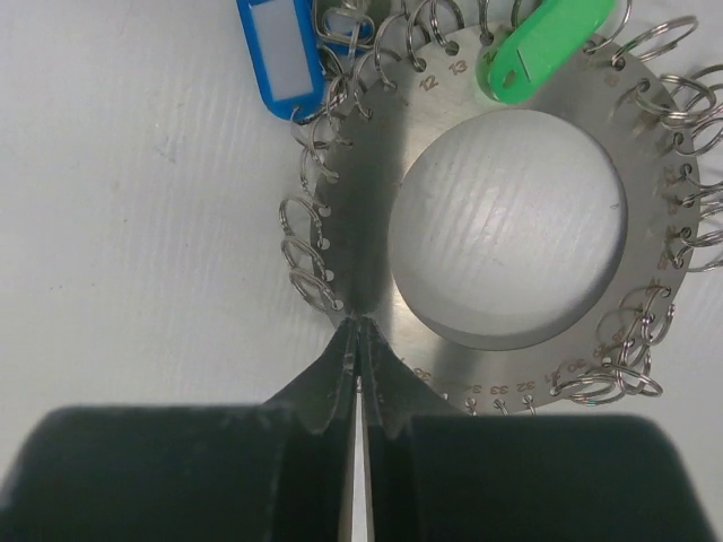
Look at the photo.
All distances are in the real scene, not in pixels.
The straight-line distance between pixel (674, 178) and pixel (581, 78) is five centimetres.
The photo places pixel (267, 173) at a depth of sixteen centimetres.
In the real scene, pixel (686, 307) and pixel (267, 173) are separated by seventeen centimetres, point to point.
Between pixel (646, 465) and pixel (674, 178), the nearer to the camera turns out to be pixel (646, 465).
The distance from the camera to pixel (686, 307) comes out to seventeen centimetres.
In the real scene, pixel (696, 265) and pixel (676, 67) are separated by seven centimetres, point to point.
